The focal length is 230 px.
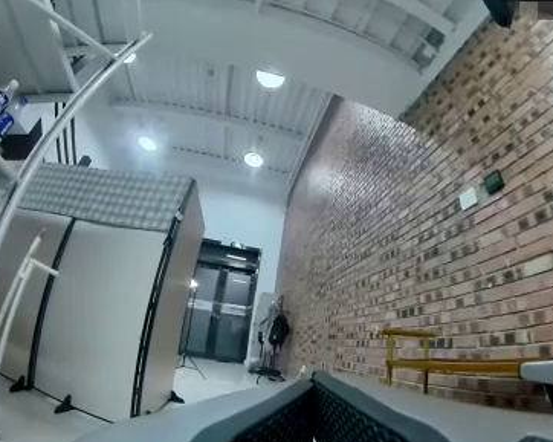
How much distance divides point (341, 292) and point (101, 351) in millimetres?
1982

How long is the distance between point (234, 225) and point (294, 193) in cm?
195.3

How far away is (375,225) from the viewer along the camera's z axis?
1784 millimetres

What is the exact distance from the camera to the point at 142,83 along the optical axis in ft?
17.127

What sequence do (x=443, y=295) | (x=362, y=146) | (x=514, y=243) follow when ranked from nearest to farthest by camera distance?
(x=514, y=243) → (x=443, y=295) → (x=362, y=146)

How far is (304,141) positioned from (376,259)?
484.1 cm

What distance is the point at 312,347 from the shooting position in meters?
2.404

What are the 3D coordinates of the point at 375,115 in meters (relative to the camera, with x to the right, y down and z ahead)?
(1.011, -1.161, 2.289)

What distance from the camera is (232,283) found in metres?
6.179

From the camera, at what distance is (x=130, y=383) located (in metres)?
1.099

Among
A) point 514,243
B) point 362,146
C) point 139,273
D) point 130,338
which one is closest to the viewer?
point 514,243

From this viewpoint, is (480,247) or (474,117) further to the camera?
(474,117)

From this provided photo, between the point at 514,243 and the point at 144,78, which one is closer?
the point at 514,243

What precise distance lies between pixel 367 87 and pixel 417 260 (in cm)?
137.8

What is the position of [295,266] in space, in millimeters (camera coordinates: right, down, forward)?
(346, 842, 4196)

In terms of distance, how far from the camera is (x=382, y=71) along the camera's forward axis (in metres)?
1.514

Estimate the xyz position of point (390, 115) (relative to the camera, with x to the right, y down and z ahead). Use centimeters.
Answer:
(93.8, -93.8, 180.1)

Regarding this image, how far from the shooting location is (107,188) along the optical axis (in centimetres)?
173.3

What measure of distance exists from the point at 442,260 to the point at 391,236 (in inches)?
20.48

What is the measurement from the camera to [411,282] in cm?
117.4

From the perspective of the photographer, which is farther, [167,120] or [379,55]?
[167,120]

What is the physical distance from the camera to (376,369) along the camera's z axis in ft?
3.988

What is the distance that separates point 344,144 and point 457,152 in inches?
84.01
